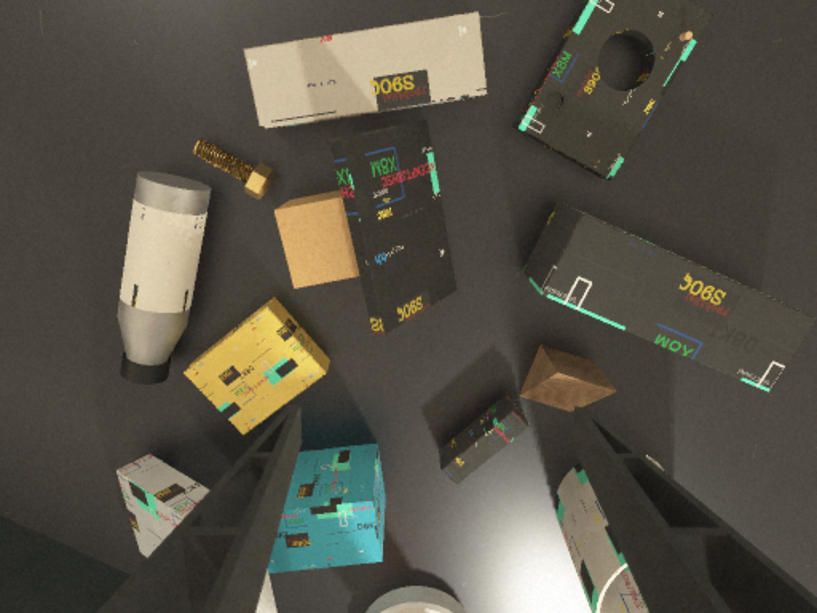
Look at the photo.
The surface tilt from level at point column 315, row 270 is 0°.
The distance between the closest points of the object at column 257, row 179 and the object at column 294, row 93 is 2.1 cm.
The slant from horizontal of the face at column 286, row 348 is 0°.
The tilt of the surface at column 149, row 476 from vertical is 0°.
